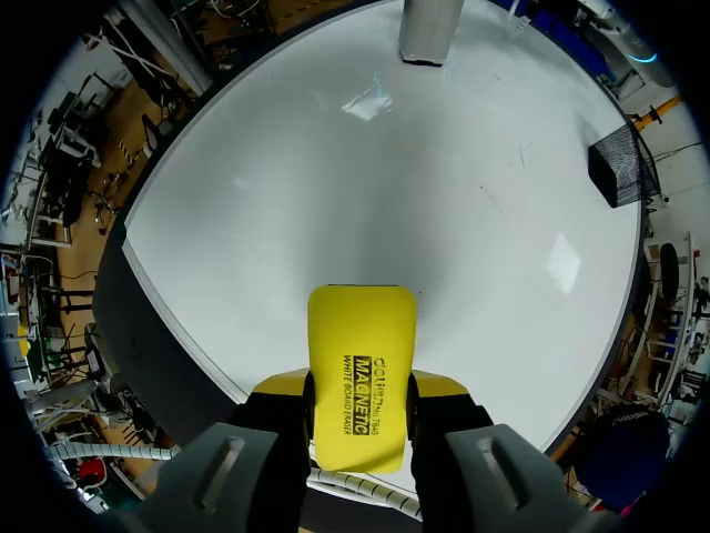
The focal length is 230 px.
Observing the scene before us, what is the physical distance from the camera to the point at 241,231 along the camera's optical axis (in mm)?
170

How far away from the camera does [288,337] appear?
6.56 inches

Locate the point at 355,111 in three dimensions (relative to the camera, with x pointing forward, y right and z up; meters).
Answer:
(0.173, -0.005, 0.143)

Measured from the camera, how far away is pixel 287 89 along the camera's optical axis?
0.576 ft

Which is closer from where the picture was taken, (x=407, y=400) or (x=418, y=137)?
(x=407, y=400)

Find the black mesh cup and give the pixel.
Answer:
(619, 167)

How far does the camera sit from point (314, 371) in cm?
9.2

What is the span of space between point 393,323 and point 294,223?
0.375ft

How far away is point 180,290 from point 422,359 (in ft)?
0.719

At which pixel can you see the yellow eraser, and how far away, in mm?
(361, 339), 93 mm

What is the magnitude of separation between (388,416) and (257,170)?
198 mm

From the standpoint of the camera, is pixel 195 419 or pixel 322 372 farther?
pixel 195 419

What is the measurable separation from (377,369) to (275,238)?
0.125 meters

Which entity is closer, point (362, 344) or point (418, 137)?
point (362, 344)

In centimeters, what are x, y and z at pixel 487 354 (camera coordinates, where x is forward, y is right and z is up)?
(16.4, 10.5, -6.8)

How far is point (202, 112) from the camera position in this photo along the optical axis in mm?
176

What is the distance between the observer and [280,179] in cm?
17.1

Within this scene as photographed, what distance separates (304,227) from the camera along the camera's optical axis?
6.67 inches

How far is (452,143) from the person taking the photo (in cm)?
17.1
